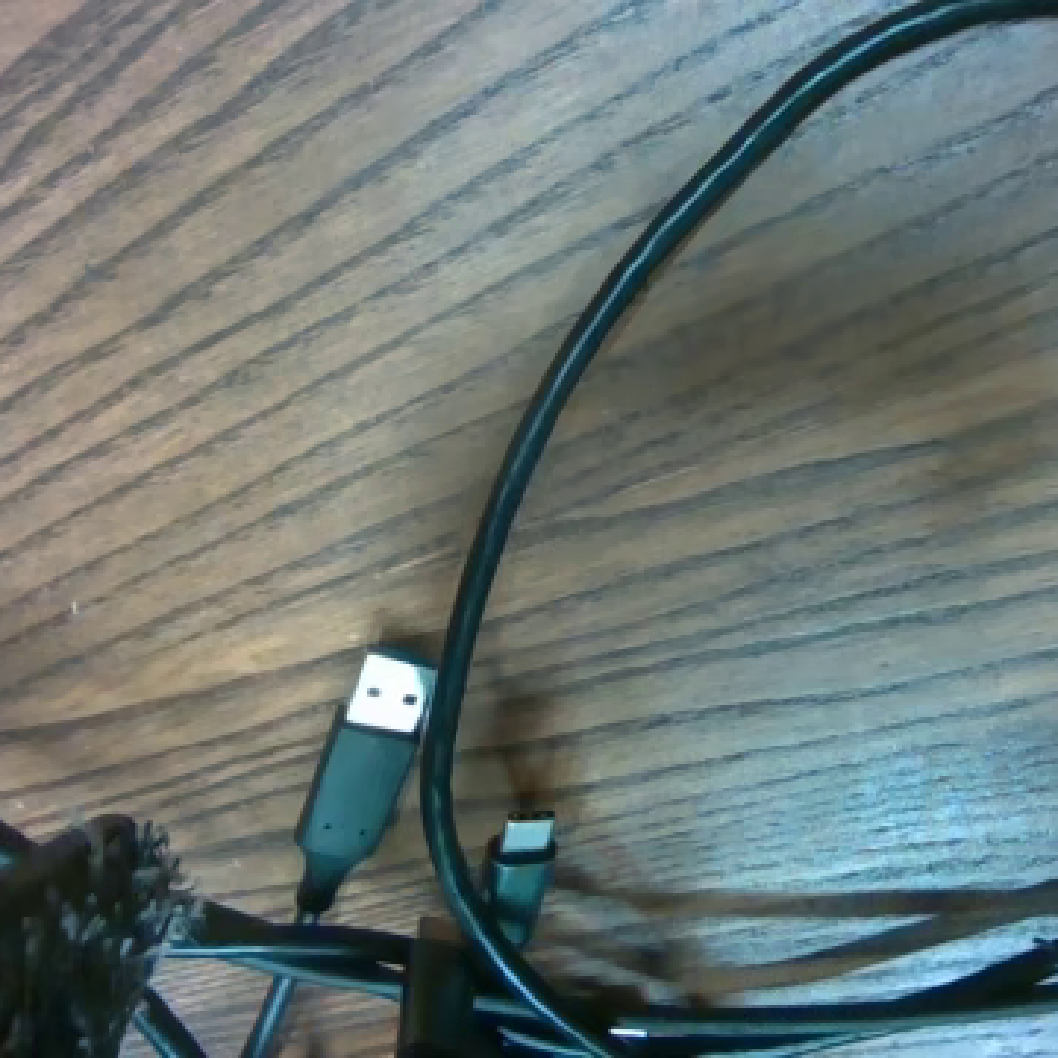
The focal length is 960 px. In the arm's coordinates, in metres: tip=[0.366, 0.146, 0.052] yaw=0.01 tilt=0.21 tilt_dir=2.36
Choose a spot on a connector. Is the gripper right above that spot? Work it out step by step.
Connector: pixel (521, 853)
Going straight down, the gripper lands at: (699, 641)
Error right in the picture ≈ -0.027 m
Error up in the picture ≈ -0.038 m
Picture right, in the arm's axes = (cos(yaw), sin(yaw)) = (cos(0.01), sin(0.01)) = (1.000, 0.010)
Picture up, in the arm's axes = (-sin(yaw), cos(yaw)) = (-0.010, 1.000)
Move = error right * picture right + error up * picture up = -0.027 * (1.000, 0.010) + (-0.038) * (-0.010, 1.000) = (-0.027, -0.038) m
Goal = tip + move = (0.366, 0.146) + (-0.027, -0.038) = (0.339, 0.108) m
Distance to move = sqrt((-0.027)^2 + (-0.038)^2) = 0.047 m
Lined up (within 0.02 m)? 0.047 >= 0.02, so no
